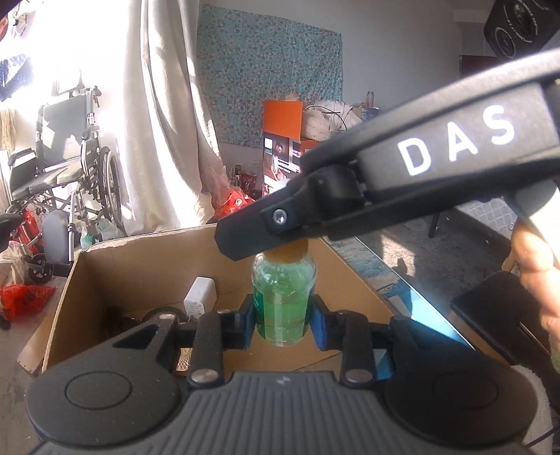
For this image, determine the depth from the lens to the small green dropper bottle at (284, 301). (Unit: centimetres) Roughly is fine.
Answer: 11 centimetres
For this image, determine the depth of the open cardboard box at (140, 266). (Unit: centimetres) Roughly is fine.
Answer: 31 centimetres
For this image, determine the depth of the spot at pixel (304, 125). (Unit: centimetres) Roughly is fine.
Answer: 135 centimetres
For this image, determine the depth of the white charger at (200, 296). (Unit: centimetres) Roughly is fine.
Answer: 32 centimetres
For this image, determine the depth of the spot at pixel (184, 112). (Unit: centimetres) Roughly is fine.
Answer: 111 centimetres
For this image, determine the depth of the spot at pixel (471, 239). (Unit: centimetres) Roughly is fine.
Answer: 156 centimetres
